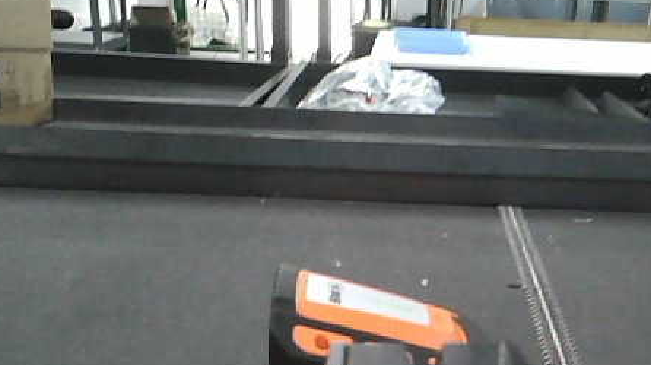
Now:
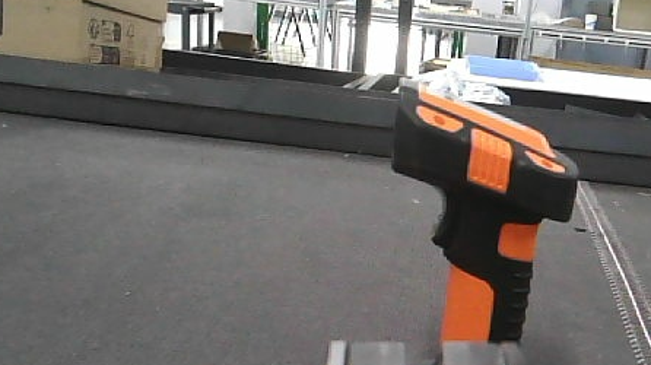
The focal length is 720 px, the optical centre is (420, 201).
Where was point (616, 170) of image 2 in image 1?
[549, 194]
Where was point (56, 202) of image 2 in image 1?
out of view
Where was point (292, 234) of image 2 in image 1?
[198, 336]
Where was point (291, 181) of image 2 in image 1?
[199, 251]
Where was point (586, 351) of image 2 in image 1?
out of view
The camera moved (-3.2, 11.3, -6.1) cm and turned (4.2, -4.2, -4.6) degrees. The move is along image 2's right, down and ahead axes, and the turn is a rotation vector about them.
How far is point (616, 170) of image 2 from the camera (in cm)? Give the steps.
In image 1: (549, 194)
Lens distortion: small
Corrected for the turn = (549, 194) rotated by (-4.2, 4.2, 4.6) degrees = (603, 260)
Shift in y = 260 - 170 = 90 px
Pixels from centre = 260 - 201 = 59 px
Depth = (focal length × move down - pixels from centre × move ahead) / shift = (720 × 11.3 - 59 × (-6.1)) / 90 = (8136 - (-359.9)) / 90 = 8495.9 / 90 = 94.4 cm
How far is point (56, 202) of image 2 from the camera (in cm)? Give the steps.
In image 1: out of view, so can't triangulate
Depth ≈ 69.0 cm
